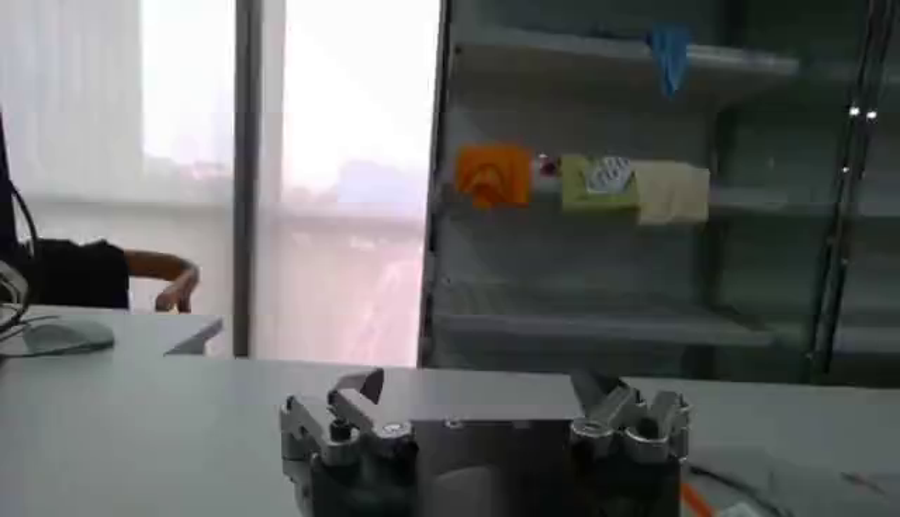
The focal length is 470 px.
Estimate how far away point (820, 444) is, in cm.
49.6
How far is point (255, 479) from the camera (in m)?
0.371
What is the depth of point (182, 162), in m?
1.717
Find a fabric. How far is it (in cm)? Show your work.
Position in the image: (672, 181)
Edges: (637, 192), (708, 192)
Apparent size = 708 − 637 = 71 px
Real size ≈ 18.7 cm
Distance = focal length × real size / apparent size = 470 × 18.7 / 71 = 123.8 cm
